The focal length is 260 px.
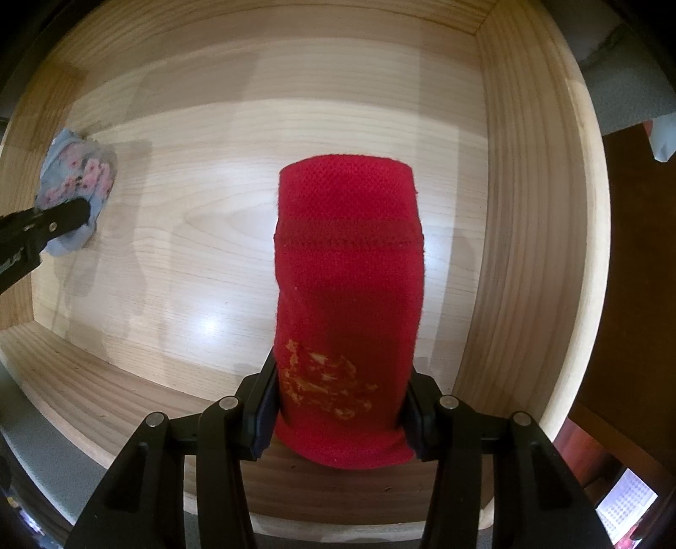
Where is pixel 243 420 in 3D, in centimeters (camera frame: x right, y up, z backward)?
(-2.9, -4.1, -7.0)

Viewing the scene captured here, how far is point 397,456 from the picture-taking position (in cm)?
8.8

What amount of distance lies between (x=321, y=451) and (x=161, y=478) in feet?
0.202

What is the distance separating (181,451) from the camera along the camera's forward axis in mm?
62

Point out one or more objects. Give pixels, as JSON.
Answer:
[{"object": "red folded underwear", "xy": [349, 292]}]

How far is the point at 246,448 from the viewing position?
6.3 centimetres

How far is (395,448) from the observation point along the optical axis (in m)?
0.087

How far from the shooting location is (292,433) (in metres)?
0.091

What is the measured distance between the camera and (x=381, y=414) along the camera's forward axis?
3.29 inches

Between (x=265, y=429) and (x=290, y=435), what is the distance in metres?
0.022

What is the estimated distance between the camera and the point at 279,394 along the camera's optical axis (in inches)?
3.51

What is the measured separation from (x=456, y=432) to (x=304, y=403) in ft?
0.170

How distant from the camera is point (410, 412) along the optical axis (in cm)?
7.8

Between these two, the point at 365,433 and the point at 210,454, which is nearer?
the point at 210,454

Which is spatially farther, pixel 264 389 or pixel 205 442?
pixel 264 389

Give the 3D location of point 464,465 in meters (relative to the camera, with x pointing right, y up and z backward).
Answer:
(0.033, -0.046, -0.050)

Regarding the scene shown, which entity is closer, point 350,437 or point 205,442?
point 205,442

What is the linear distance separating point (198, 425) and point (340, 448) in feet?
0.173
